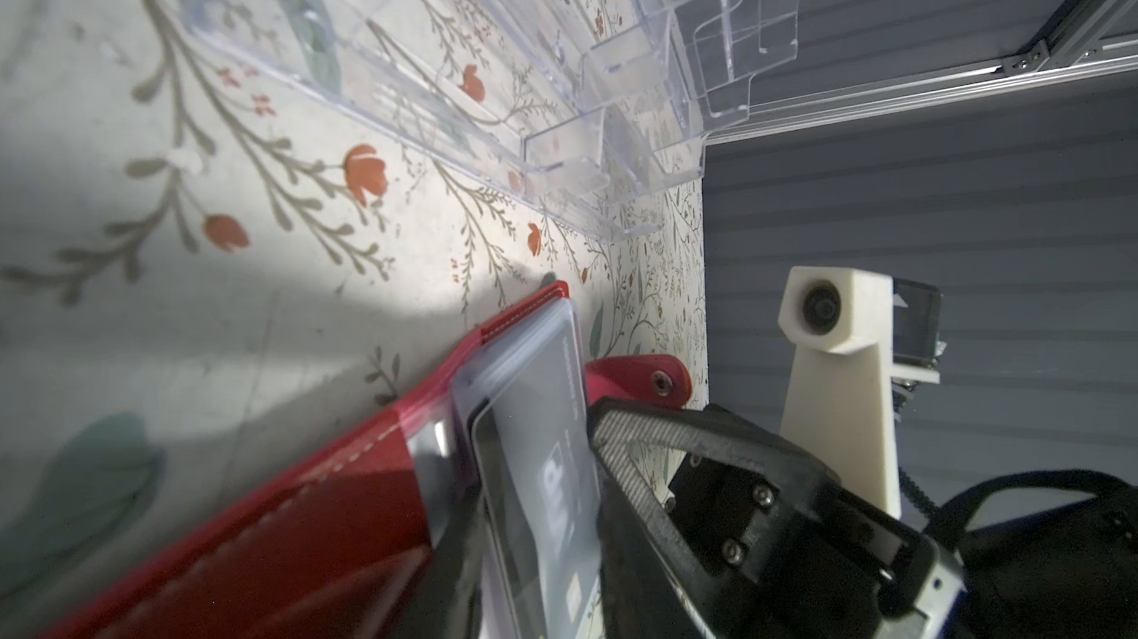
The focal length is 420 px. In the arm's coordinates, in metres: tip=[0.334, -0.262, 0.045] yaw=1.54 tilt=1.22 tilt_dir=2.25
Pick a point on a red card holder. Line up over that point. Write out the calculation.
Red card holder: at (305, 562)
Where the gripper would land: (508, 497)
Error right in the picture ≈ -0.043 m
Error up in the picture ≈ 0.001 m
Picture right, in the arm's axes = (cos(yaw), sin(yaw)) = (cos(1.54), sin(1.54)) = (0.031, 1.000)
Picture up, in the arm's axes = (-sin(yaw), cos(yaw)) = (-1.000, 0.031)
Move = error right · picture right + error up · picture up = -0.043 · (0.031, 1.000) + 0.001 · (-1.000, 0.031) = (-0.002, -0.043) m
New position = tip + move = (0.334, -0.262) + (-0.002, -0.043) = (0.332, -0.305) m
Length of the move = √((-0.002)² + (-0.043)²) = 0.043 m
Lined up already (within 0.02 m)? 0.043 ≥ 0.02, so no
